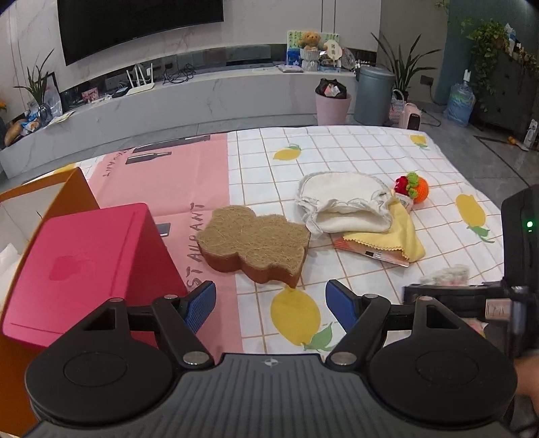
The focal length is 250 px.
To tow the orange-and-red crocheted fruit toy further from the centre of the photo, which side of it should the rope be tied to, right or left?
Right.
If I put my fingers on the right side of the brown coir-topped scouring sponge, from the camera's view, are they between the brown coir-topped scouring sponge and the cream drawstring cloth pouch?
Yes.
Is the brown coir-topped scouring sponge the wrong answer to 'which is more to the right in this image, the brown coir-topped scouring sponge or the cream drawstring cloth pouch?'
Yes.
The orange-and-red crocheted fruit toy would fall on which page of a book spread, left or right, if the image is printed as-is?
Right.
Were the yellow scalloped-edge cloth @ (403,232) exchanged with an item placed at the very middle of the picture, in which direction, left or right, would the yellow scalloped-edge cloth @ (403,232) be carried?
Left.
